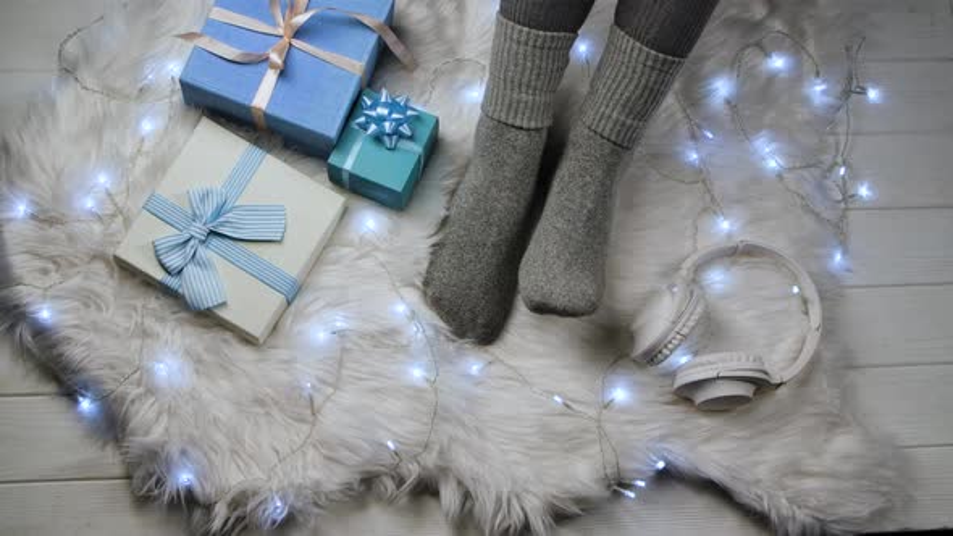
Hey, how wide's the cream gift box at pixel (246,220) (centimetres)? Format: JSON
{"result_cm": 18.6}
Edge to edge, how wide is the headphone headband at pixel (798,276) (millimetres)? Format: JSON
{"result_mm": 148}
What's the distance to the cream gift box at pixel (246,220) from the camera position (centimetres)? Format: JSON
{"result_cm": 106.8}
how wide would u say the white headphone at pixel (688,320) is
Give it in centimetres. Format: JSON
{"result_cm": 15.9}
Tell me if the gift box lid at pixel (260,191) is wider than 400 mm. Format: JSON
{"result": false}
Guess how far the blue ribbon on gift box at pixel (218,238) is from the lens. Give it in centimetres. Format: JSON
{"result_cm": 106.7}
